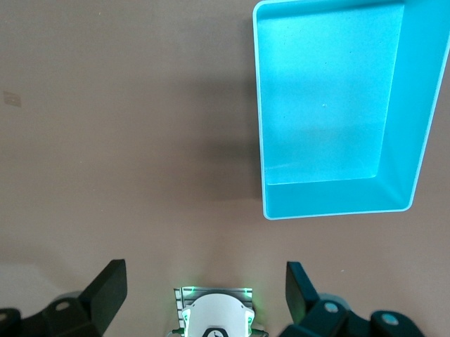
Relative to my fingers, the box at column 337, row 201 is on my right.
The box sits 19 in from the camera.
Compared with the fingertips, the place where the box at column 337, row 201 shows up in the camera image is higher.
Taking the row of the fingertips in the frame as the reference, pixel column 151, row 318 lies below it.
